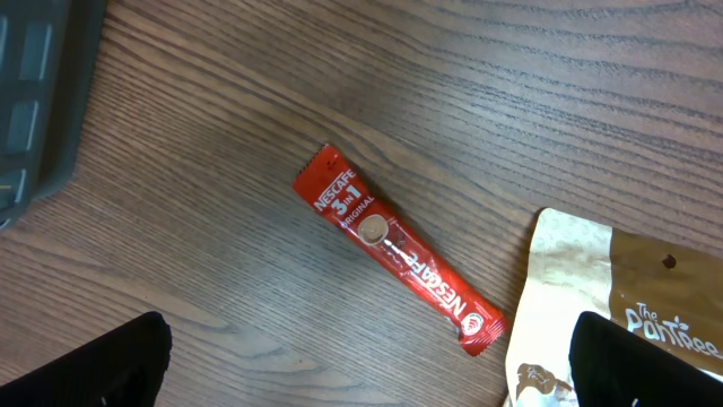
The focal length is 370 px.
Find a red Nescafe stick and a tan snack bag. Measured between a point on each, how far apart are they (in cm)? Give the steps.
Red Nescafe stick: at (330, 187), depth: about 20.9 cm
Tan snack bag: at (608, 271), depth: about 20.5 cm
Offset across the image: about 16.4 cm
Depth offset = 20.9 - 20.5 = 0.4 cm
Straight-line distance = sqrt(offset across the image^2 + depth offset^2) = sqrt(16.4^2 + 0.4^2) = 16.4 cm
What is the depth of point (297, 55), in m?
0.199
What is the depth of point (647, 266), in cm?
20.6
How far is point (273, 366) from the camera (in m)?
0.259
